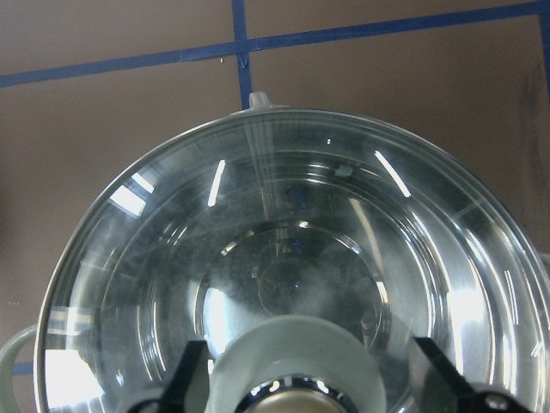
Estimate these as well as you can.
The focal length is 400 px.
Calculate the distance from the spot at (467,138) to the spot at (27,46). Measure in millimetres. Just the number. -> 365
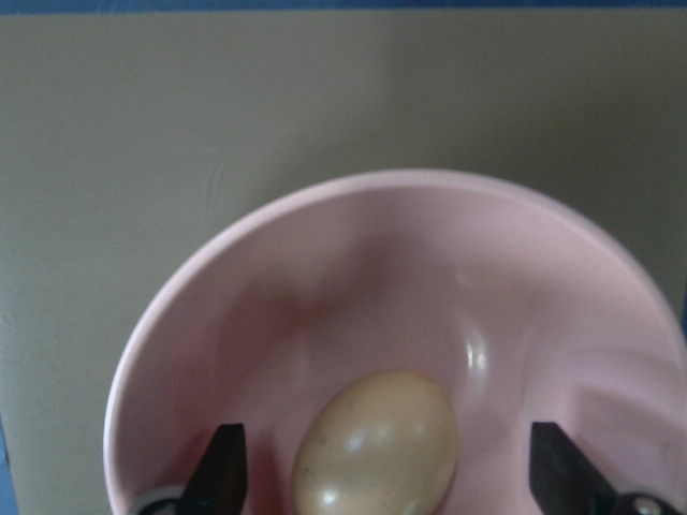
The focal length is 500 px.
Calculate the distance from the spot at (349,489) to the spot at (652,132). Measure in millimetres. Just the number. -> 140
